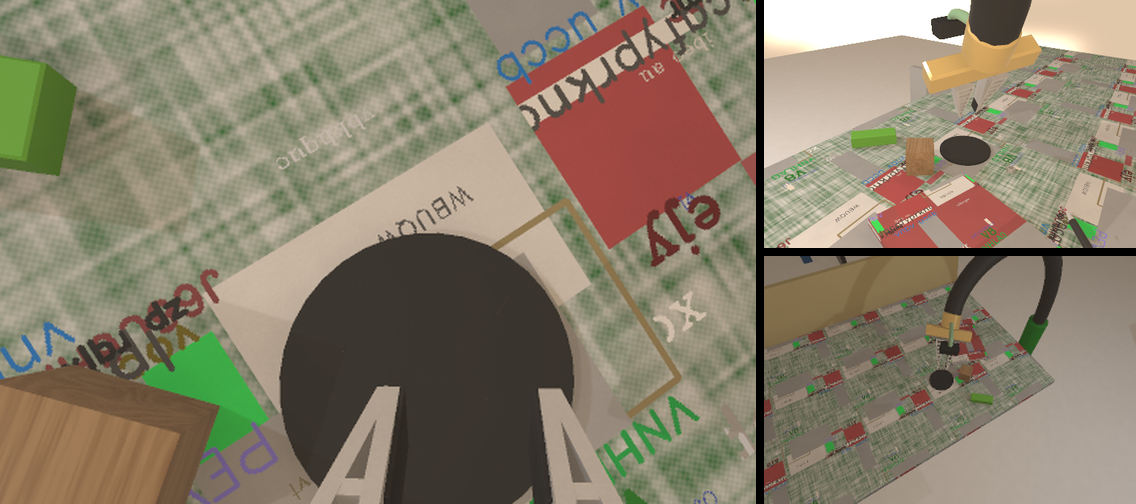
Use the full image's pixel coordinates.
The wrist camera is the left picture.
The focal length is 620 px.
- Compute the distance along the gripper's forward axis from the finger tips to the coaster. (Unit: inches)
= 2.6
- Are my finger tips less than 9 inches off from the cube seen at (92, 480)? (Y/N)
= Y
